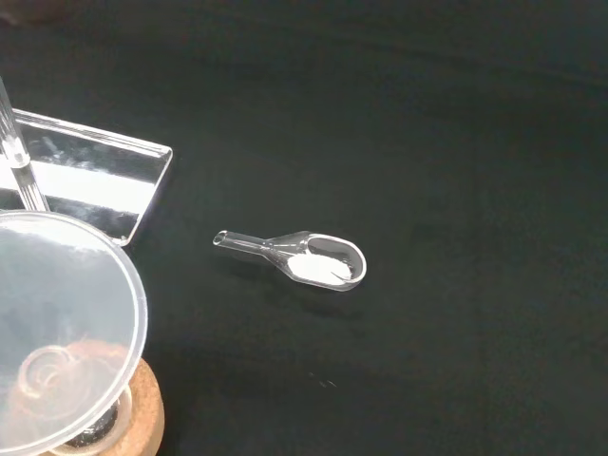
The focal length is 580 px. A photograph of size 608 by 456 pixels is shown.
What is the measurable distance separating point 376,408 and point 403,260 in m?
0.112

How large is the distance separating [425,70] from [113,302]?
0.420 meters

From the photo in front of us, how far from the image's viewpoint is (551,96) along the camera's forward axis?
1.806ft

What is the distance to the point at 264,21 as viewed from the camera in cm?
56.8

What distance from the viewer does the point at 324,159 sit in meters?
0.471

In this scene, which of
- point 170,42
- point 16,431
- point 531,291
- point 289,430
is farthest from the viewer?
point 170,42

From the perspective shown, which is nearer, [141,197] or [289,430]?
[289,430]

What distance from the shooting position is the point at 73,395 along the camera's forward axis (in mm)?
205

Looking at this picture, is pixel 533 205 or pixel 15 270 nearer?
pixel 15 270

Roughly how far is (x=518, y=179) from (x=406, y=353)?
0.640 feet

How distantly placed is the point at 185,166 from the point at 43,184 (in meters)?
0.102

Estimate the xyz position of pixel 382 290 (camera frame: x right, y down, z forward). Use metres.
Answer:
(0.053, 0.043, 0.404)

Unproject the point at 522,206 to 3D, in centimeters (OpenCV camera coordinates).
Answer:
(17.1, -1.8, 46.5)

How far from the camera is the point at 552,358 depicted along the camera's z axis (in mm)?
388

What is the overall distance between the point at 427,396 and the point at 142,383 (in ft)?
0.561

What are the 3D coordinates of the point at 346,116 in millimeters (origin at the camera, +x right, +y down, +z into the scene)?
(34, -98, 504)

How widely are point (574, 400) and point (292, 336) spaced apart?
18.4cm

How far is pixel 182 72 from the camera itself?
20.13 inches

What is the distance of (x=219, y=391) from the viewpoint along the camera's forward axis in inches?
13.76

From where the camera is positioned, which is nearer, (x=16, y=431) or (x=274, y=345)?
(x=16, y=431)

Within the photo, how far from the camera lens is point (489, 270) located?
0.425m

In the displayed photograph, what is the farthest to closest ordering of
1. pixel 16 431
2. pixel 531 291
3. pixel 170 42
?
pixel 170 42
pixel 531 291
pixel 16 431

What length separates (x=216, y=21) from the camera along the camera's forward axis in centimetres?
55.9
